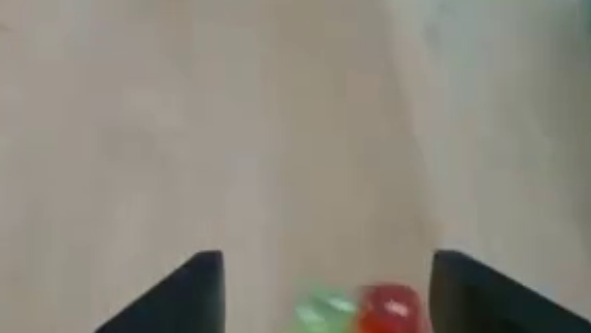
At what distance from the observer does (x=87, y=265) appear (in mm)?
168

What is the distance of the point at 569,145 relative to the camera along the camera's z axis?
228 mm

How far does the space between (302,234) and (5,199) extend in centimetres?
8.1

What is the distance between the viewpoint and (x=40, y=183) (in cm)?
18.0

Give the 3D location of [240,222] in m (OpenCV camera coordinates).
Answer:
(-0.015, 0.015, 0.185)

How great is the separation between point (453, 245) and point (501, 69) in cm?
8.2

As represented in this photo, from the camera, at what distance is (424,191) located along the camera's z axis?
20.4cm

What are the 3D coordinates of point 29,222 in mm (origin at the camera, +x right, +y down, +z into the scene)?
(-70, 15, 172)

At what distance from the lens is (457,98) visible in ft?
0.76

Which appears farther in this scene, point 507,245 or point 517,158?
point 517,158

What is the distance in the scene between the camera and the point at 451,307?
97 millimetres

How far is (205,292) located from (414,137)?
141 mm

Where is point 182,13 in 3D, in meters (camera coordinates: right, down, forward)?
(-0.039, -0.053, 0.231)

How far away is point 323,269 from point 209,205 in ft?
0.12

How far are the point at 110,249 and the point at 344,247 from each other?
63 mm

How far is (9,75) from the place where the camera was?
0.20 metres

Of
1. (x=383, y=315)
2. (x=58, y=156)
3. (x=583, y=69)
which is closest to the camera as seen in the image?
(x=383, y=315)

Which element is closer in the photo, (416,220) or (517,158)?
(416,220)

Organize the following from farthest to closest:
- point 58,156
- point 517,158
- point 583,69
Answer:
point 583,69
point 517,158
point 58,156

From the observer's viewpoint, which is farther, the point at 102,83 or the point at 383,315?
the point at 102,83

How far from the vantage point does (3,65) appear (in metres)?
0.20

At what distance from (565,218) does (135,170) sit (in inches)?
5.13

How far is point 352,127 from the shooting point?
0.704 ft
